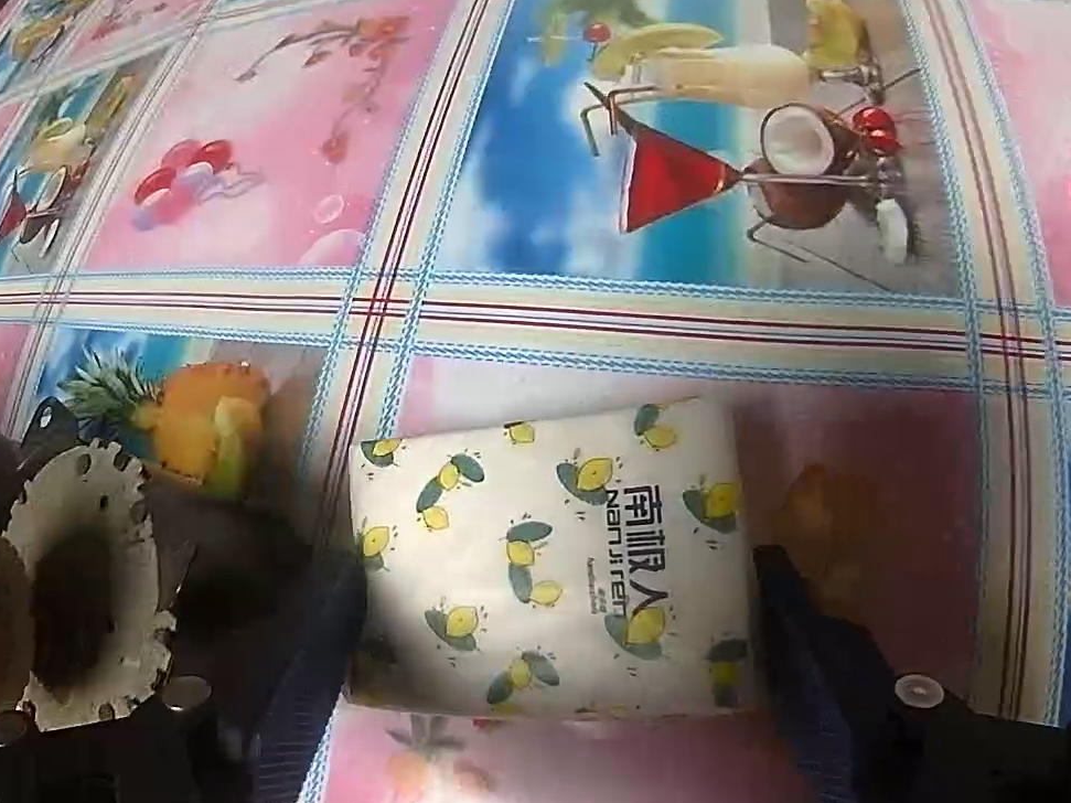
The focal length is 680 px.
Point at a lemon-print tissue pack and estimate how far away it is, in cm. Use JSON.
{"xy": [559, 560], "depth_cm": 10.5}
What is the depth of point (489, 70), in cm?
18.0
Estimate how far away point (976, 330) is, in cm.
12.3
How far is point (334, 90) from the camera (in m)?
0.193
